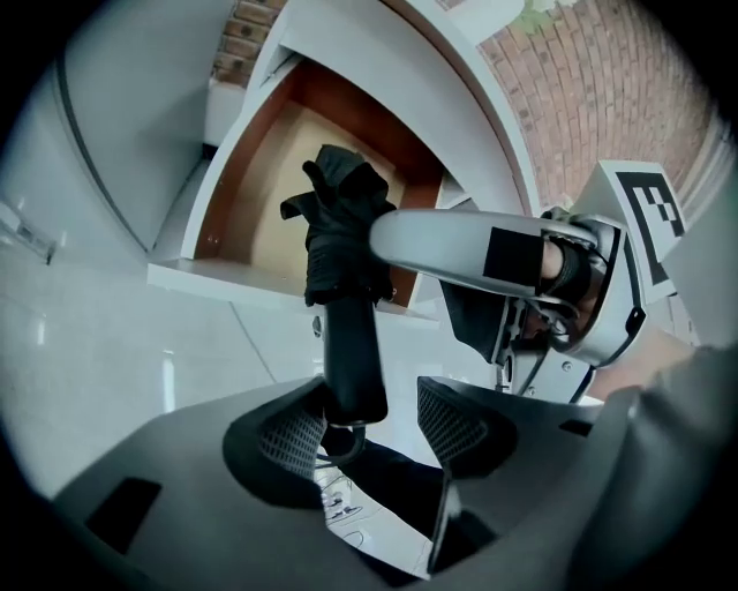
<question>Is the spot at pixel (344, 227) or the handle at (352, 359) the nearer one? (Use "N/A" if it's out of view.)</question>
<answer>the handle at (352, 359)</answer>
